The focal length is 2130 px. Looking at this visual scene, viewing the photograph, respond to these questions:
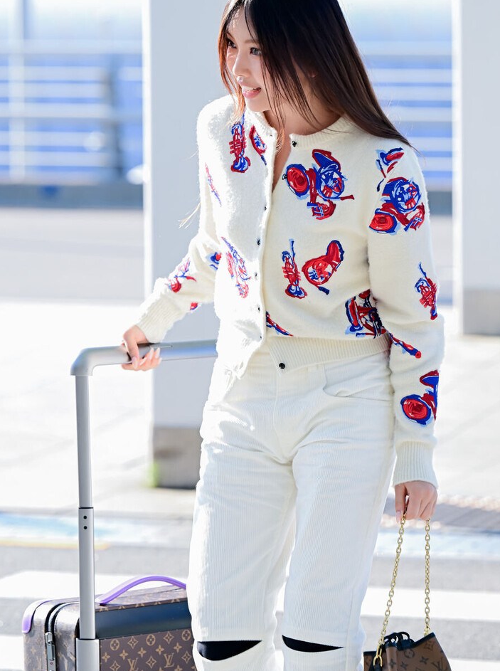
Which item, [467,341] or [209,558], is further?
[467,341]

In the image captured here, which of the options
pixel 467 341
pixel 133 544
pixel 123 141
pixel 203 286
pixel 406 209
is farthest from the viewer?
pixel 123 141

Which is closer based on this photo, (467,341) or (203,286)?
(203,286)

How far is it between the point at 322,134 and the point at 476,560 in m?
4.84

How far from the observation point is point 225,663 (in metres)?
4.46

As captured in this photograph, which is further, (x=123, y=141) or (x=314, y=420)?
(x=123, y=141)

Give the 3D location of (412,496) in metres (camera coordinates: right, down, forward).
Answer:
(0.34, 0.33, 4.44)

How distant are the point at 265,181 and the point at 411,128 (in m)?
1.30

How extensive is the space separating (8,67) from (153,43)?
35568mm

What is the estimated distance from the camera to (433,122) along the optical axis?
37.1m

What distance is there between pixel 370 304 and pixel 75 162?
3723 centimetres

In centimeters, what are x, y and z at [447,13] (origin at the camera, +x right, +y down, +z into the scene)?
(614, -999, 6625)

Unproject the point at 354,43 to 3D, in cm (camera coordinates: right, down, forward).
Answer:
(22, -60, 440)

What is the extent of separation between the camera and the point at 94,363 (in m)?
4.95

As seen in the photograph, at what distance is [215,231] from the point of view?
5.02 meters

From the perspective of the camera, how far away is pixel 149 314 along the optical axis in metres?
5.23

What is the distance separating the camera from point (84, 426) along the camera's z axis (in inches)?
197

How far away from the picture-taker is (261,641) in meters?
4.53

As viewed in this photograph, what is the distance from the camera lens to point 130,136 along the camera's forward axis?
41903mm

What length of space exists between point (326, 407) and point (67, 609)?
3.74 feet

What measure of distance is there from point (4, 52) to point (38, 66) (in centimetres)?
714

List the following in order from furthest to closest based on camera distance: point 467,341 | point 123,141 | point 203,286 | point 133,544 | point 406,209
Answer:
point 123,141 → point 467,341 → point 133,544 → point 203,286 → point 406,209

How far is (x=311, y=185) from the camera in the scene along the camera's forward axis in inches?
174
